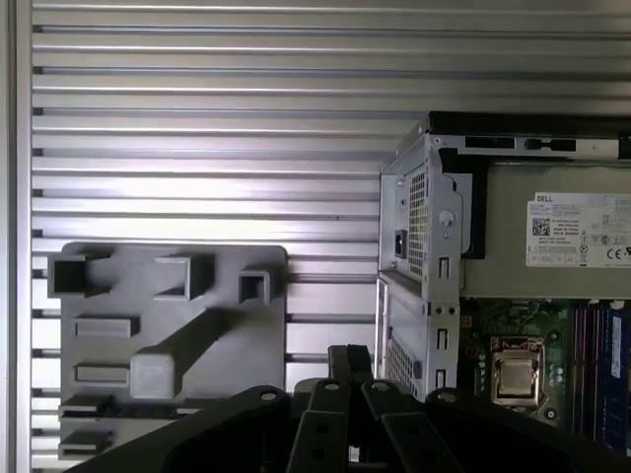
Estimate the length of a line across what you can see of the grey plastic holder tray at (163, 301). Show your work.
Real size ≈ 21.5 cm
Edge pixels: (61, 350), (283, 350)
Size in the image = 283 - 61 = 222 px
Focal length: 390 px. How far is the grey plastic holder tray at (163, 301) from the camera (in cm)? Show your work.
Depth = focal length × real size / size in the image = 390 × 21.5 / 222 = 37.8 cm
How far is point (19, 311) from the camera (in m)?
0.382
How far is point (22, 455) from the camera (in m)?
0.384
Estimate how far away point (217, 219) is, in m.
0.378
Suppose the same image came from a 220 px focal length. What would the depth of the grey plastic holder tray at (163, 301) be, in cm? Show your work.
Depth = focal length × real size / size in the image = 220 × 21.5 / 222 = 21.3 cm
